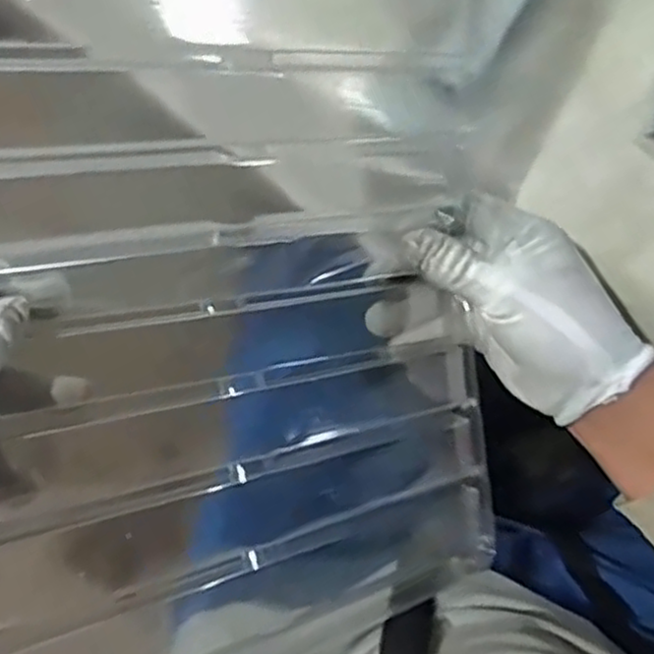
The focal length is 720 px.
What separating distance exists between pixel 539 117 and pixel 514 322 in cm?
15.8

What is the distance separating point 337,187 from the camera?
0.506 m

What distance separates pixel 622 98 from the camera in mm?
465

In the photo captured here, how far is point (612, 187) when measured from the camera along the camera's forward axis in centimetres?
44.7

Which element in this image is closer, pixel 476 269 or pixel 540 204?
pixel 476 269

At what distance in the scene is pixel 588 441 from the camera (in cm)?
40.2

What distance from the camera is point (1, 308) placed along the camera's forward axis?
27.5 centimetres

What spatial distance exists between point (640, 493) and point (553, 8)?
1.003ft

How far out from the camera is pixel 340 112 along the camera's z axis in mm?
500

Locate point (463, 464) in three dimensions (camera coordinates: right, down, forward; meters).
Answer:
(0.074, 0.075, 0.422)

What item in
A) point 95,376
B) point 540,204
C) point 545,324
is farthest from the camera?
point 95,376

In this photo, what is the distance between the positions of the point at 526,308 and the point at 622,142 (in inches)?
6.38

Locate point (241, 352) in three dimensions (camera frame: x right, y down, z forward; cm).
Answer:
(-7.1, 1.9, 58.6)

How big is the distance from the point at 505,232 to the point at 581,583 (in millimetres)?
271

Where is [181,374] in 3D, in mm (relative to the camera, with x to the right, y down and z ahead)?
(-120, 37, 586)

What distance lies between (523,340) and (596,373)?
1.42 inches

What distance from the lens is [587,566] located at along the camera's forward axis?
55.4 centimetres

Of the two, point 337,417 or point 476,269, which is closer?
point 476,269

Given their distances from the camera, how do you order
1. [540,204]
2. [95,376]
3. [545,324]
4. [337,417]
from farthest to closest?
1. [95,376]
2. [337,417]
3. [540,204]
4. [545,324]

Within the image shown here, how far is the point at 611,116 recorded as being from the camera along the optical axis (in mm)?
464

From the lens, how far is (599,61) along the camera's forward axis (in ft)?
1.565

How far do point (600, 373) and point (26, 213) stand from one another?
0.383 m
